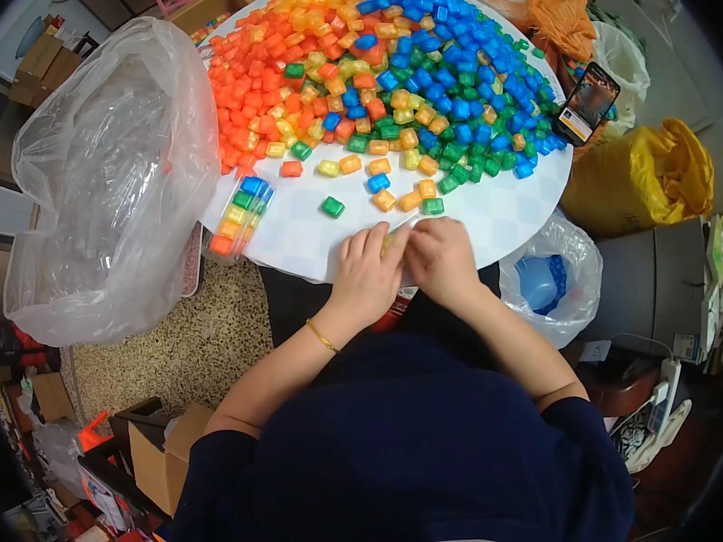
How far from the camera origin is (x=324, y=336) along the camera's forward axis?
31.0 centimetres

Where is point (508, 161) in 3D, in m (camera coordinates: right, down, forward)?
(0.230, -0.166, 0.362)

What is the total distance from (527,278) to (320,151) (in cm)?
67.2

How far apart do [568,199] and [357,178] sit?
99.8cm

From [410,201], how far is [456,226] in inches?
3.05

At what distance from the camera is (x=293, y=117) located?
36.2cm

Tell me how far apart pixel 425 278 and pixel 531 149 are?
29.1cm

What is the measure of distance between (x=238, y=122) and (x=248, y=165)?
0.069m

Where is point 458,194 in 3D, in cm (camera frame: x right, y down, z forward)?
(14.1, -10.9, 37.5)

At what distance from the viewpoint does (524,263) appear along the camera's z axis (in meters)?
0.744

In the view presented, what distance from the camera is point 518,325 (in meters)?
0.289

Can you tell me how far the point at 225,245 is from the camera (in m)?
0.324

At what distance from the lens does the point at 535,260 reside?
0.757m

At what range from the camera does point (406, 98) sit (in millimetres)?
321

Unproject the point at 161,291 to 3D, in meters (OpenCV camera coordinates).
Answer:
(-0.369, 0.040, 0.415)

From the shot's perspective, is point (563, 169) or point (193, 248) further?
point (193, 248)

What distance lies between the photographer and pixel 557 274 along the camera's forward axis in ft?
2.616

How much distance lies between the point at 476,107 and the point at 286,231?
0.329 metres

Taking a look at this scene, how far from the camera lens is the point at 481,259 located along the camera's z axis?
0.369 meters
